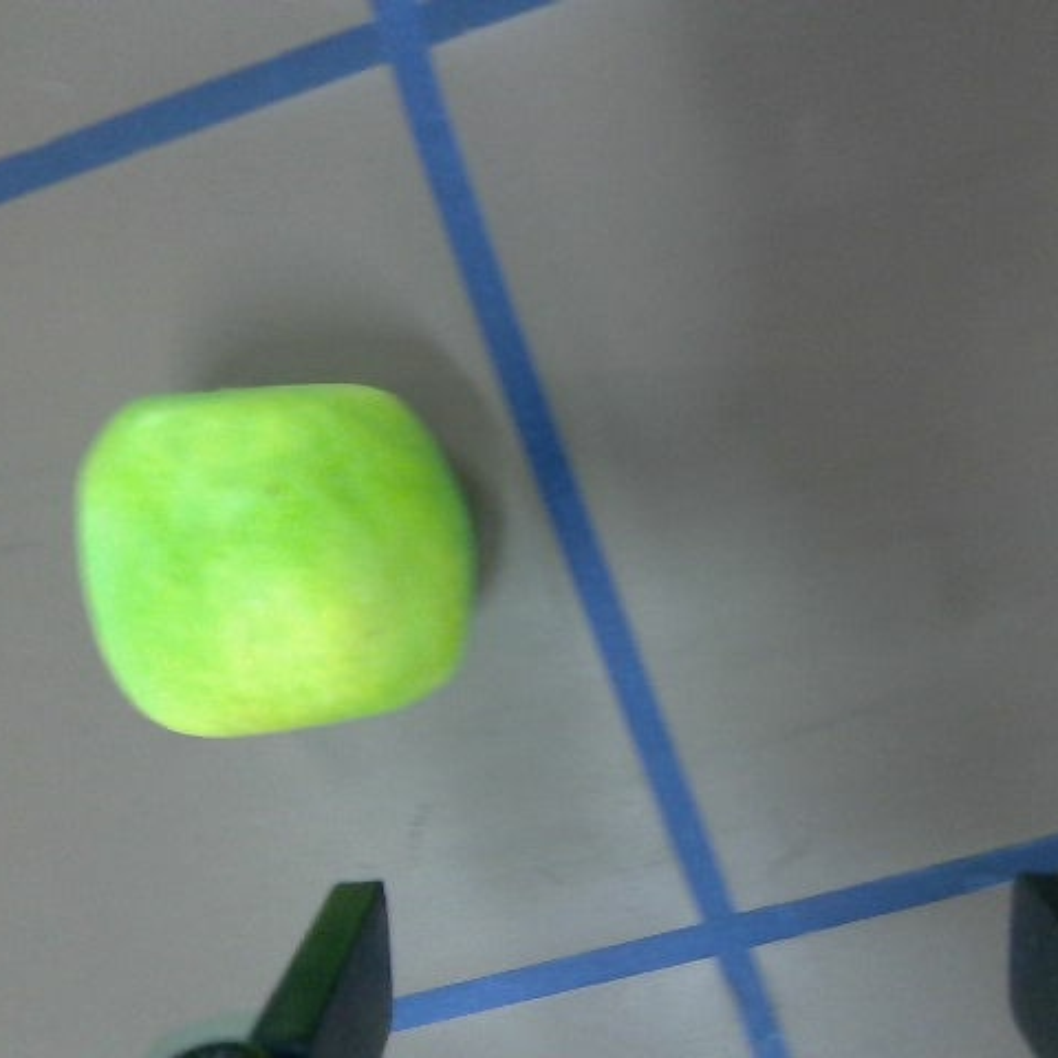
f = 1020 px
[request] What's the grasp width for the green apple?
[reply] 7.7 centimetres
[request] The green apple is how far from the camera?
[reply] 19.2 centimetres
